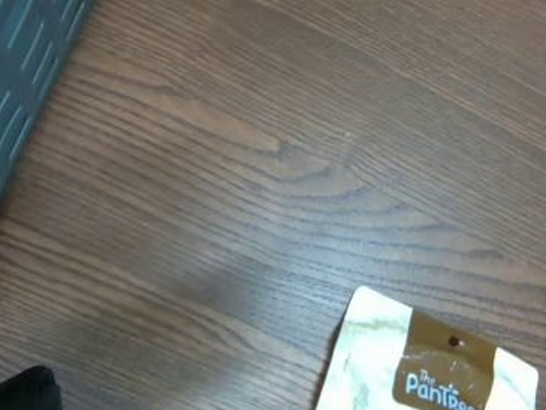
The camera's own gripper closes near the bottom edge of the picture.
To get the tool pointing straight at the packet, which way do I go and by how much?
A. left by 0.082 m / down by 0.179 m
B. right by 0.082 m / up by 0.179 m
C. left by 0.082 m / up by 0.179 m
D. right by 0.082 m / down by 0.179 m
D
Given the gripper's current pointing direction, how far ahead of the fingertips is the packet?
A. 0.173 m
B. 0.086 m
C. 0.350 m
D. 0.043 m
A
